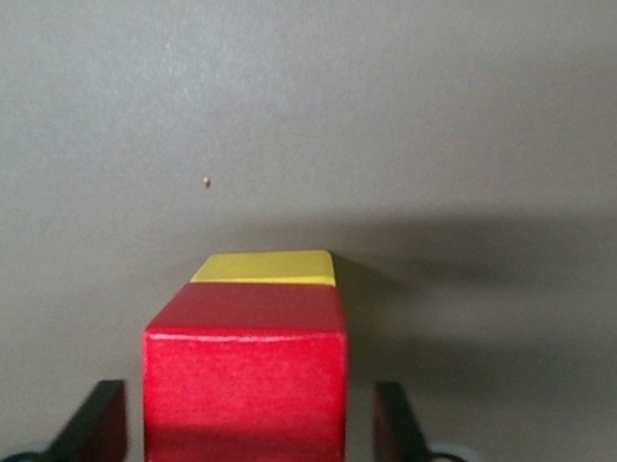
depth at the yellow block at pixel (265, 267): 20 cm
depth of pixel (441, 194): 23 cm
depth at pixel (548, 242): 23 cm
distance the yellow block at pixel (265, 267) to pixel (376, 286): 5 cm
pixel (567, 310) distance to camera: 24 cm
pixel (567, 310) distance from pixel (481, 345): 4 cm
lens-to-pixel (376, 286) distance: 23 cm
